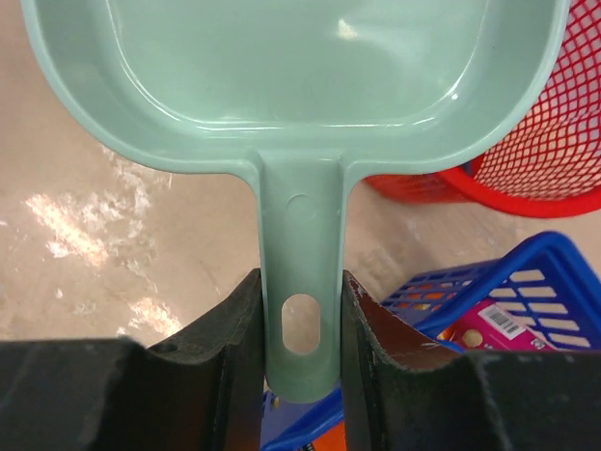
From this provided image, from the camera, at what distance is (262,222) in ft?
0.38

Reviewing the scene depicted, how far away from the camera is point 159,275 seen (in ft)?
1.40

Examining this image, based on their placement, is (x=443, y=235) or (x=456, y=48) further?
(x=443, y=235)

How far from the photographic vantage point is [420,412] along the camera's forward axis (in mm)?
50

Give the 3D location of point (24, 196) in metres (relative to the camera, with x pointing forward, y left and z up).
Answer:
(0.413, 0.300, 0.031)

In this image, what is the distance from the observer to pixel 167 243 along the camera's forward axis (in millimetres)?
429

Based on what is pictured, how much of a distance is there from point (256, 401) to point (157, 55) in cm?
11.0

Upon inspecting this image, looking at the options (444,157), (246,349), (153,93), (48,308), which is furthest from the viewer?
(48,308)

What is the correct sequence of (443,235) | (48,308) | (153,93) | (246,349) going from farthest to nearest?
(443,235)
(48,308)
(153,93)
(246,349)

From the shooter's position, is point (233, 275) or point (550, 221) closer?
point (233, 275)

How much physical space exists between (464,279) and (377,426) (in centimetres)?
28.7

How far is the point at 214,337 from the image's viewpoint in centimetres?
8.2

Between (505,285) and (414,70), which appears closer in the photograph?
(414,70)

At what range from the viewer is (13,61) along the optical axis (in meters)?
0.42

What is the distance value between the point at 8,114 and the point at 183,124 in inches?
16.18

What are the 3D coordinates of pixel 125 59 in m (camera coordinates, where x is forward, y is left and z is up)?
(0.123, 0.056, 0.054)

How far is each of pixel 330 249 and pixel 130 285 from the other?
1.198 ft

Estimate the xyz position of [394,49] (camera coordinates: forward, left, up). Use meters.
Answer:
(0.124, -0.031, 0.057)

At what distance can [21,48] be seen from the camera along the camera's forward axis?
1.396ft

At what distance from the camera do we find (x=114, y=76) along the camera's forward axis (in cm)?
12.0

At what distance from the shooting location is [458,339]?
35.9 centimetres

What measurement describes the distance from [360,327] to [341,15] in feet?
0.31

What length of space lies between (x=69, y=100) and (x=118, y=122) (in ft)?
0.04
